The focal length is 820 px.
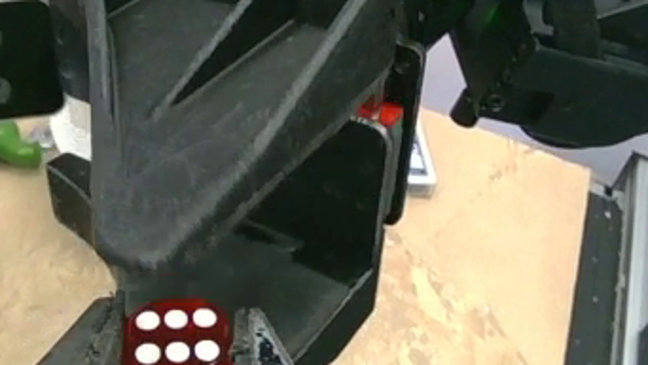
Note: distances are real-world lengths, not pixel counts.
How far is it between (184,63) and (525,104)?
0.465ft

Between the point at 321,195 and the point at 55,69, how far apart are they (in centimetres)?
10.2

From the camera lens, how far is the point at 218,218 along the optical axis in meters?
0.127

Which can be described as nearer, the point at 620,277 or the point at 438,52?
the point at 620,277

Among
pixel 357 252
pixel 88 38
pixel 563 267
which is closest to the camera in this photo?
pixel 88 38

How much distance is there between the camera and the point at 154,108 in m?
0.145

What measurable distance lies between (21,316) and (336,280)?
1.277 feet

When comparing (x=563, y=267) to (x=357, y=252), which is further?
(x=563, y=267)

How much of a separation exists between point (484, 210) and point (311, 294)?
0.522m

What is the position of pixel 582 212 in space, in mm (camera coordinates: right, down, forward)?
(216, 26, 721)

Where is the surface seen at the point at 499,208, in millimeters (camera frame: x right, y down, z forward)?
(143, 22, 700)

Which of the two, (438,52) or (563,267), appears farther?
(438,52)

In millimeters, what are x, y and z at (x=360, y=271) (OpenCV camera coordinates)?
(8, 21, 197)

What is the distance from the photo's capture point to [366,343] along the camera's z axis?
1.869 ft

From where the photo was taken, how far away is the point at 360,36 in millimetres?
156

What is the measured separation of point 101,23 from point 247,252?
0.067 m

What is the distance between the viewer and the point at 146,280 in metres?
0.121

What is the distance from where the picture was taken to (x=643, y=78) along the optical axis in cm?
25.8

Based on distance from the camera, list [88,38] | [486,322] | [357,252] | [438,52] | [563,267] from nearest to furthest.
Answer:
1. [88,38]
2. [357,252]
3. [486,322]
4. [563,267]
5. [438,52]

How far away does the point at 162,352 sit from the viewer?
0.122 m

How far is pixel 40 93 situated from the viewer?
9.72 inches

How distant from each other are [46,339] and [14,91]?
31.2 cm

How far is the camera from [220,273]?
18.9cm
